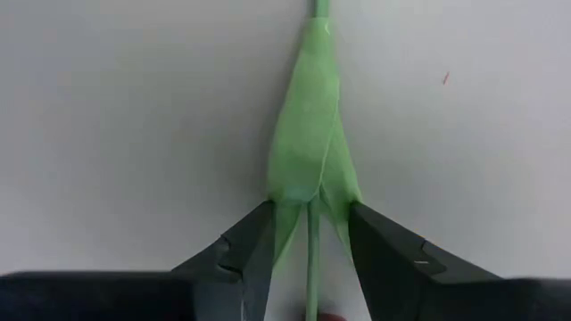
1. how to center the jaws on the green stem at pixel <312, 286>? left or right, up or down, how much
left: 0.000 m, down: 0.032 m
